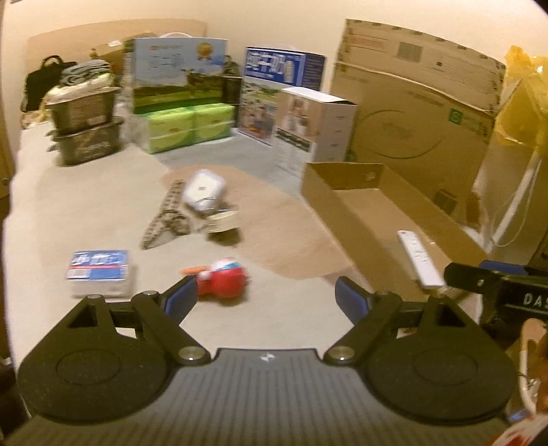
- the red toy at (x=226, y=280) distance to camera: 26.2 centimetres
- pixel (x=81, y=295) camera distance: 23.9 centimetres
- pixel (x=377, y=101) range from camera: 48.8 centimetres
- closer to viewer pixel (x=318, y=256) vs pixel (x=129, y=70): pixel (x=318, y=256)
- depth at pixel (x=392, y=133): 49.2 centimetres
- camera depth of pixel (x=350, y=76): 51.0 centimetres
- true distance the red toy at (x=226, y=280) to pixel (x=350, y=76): 52.3 centimetres
